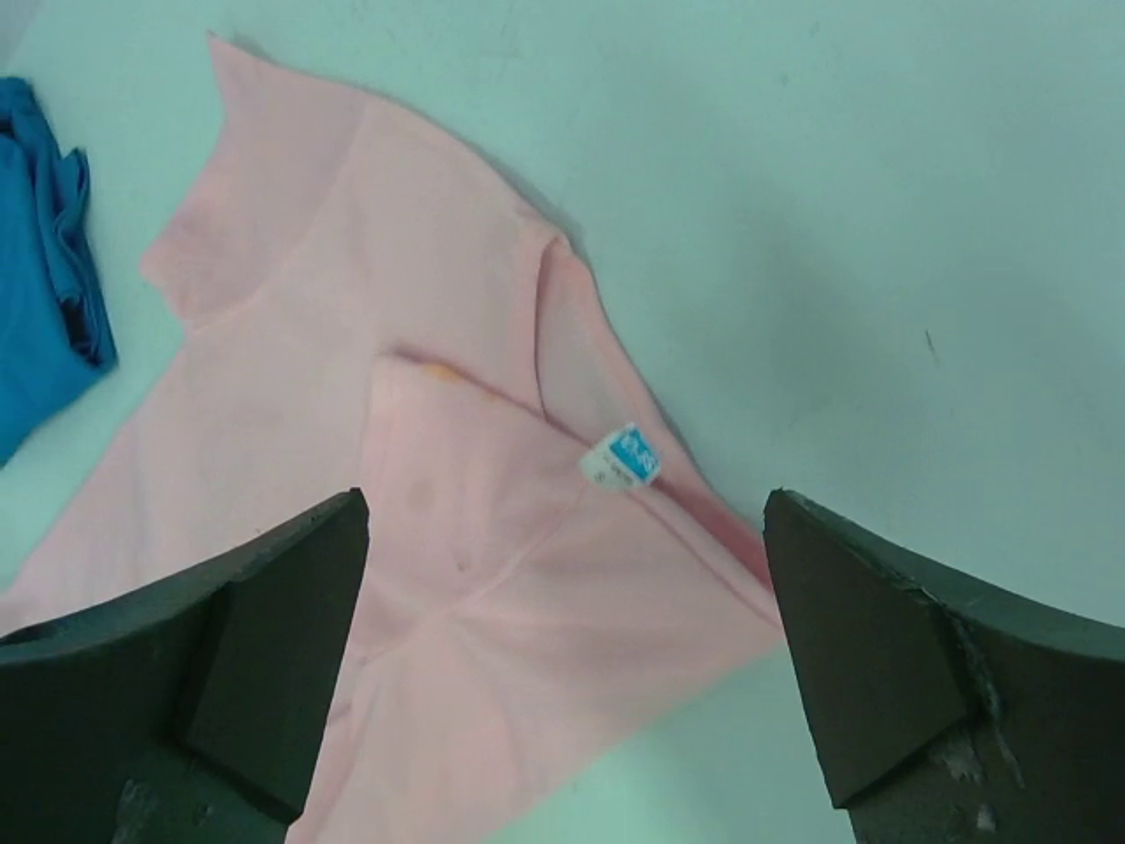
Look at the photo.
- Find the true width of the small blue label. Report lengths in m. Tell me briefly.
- Just about 0.029 m.
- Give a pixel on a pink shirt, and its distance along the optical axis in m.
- 440,528, 0.330 m
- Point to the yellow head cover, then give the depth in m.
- This photo doesn't show any yellow head cover.
